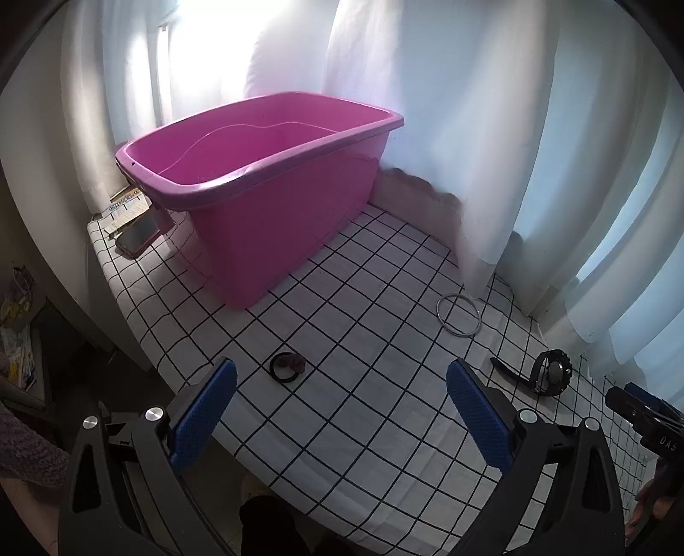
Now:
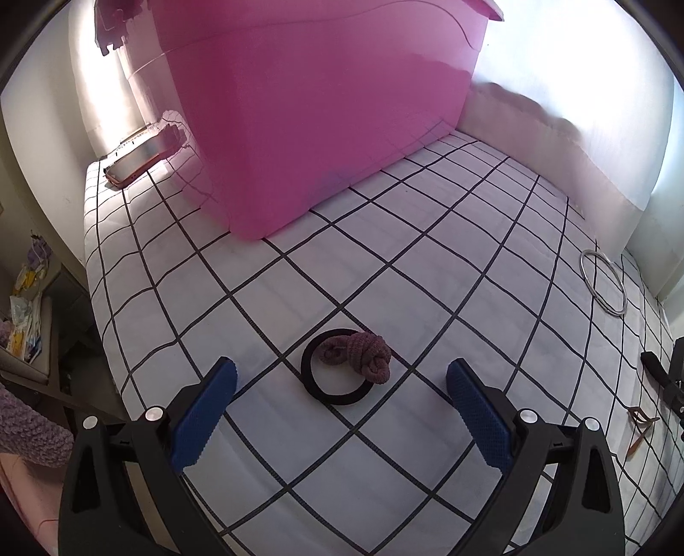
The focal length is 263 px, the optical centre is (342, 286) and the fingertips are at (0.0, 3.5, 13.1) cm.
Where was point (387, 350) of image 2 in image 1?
[303, 360]
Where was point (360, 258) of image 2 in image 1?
[292, 318]
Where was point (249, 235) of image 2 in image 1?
[238, 307]
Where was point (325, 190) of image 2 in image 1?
[276, 278]
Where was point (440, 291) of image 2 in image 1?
[331, 332]
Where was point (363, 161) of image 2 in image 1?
[297, 253]
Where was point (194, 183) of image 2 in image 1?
[196, 265]
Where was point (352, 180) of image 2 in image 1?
[290, 270]
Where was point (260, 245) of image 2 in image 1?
[244, 312]
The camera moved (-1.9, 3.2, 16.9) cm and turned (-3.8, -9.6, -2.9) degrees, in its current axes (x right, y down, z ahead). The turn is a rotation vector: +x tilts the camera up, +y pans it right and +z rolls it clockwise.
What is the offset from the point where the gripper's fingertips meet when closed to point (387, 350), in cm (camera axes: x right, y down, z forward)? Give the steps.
Match in image 1: (303, 360)
Lens distortion: too large to triangulate
Depth ≈ 10.9 cm
Right of the camera ≈ 1.9 cm
Down from the camera ≈ 2.8 cm
Offset = (right, down, depth) − fingertips = (1.9, 2.8, 10.9) − (0.0, 3.5, 13.1) = (1.9, -0.7, -2.2) cm
Between the fingers? maybe
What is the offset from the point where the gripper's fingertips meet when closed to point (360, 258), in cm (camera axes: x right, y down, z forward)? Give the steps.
Match in image 1: (292, 318)
Lens distortion: small
Corrected for the turn = (292, 318) rotated by (3.8, 9.6, 2.9) degrees = (336, 299)
Parallax in y = 299 − 258 = 41 px
Pixels from centre = 299 − 286 = 13 px
Depth = (focal length × move down − pixels from centre × move ahead) / parallax = (263 × 3.2 − 13 × 16.9) / 41 = (841.6 − 219.7) / 41 = 621.9 / 41 = 15.2 cm
Right of the camera = (x − centre x) × depth / focal length = (360 − 342) × 15.2 / 263 = 1.0 cm
Down from the camera = (y − centre y) × depth / focal length = (258 − 286) × 15.2 / 263 = -1.6 cm
Offset = (right, down, depth) − fingertips = (1.0, -1.6, 15.2) − (0.0, 3.5, 13.1) = (1.0, -5.1, 2.1) cm
Between the fingers? no
